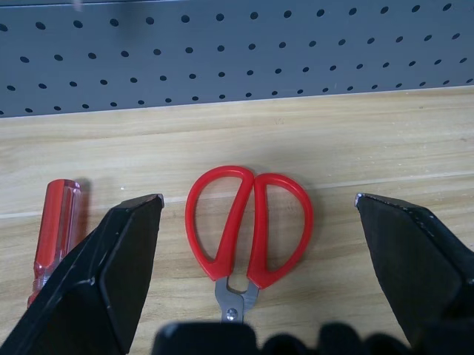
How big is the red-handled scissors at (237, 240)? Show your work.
Real size ≈ 8.6 cm
Opposite edges: (196, 258), (312, 209)
Size in the image = √((312 − 196)² + (258 − 209)²) = 126 px
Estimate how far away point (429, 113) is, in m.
0.260
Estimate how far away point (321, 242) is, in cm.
19.9
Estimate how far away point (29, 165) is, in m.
0.233
